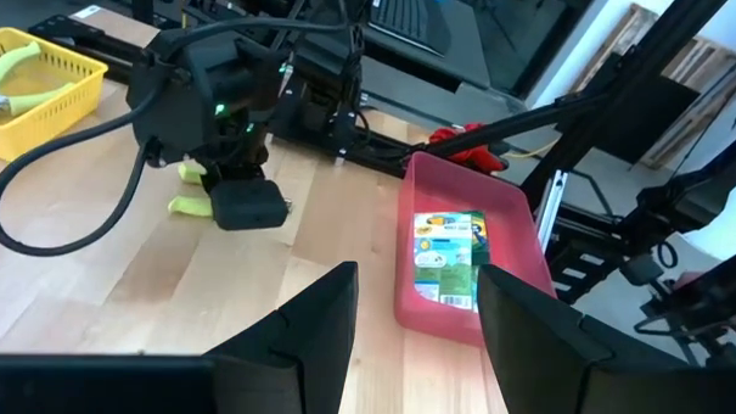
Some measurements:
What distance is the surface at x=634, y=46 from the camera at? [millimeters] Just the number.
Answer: 475
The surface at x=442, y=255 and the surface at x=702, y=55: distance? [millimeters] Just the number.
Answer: 3945
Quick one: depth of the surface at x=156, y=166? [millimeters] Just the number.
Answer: 318
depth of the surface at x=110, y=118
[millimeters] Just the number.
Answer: 500
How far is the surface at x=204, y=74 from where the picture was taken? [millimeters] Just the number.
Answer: 260
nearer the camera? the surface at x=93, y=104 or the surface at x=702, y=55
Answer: surface at x=93, y=104
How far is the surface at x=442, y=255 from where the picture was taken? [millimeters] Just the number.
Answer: 441
